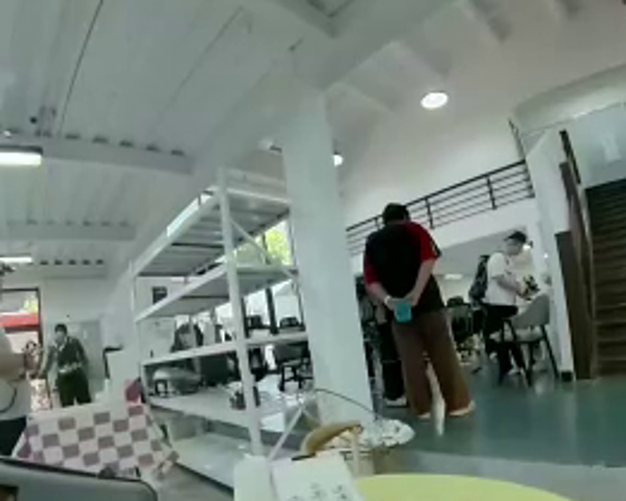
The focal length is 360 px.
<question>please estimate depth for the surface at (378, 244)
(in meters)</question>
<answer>2.50</answer>
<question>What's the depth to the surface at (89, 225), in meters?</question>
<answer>4.26</answer>
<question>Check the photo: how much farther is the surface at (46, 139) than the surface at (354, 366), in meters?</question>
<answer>0.65</answer>
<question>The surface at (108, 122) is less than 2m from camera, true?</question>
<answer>Nope</answer>
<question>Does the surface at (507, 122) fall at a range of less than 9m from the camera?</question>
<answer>Yep</answer>
